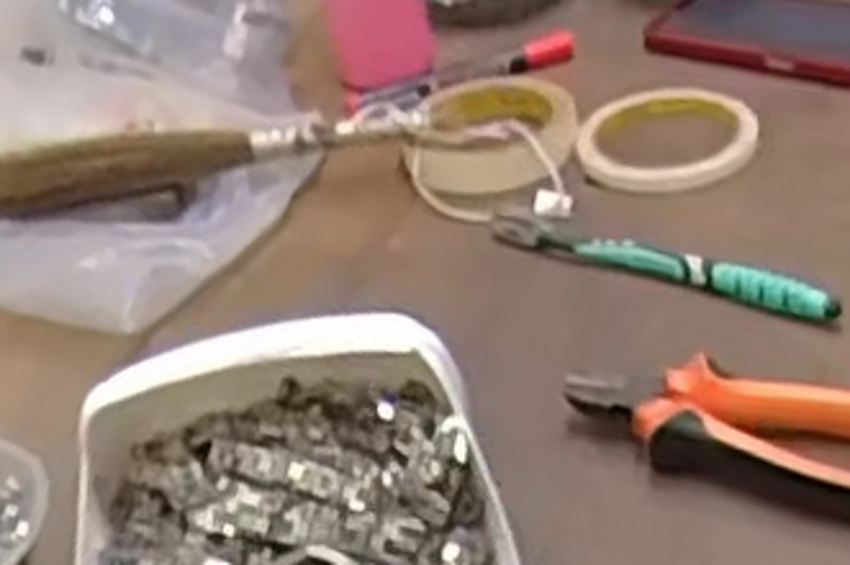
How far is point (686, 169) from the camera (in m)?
0.854
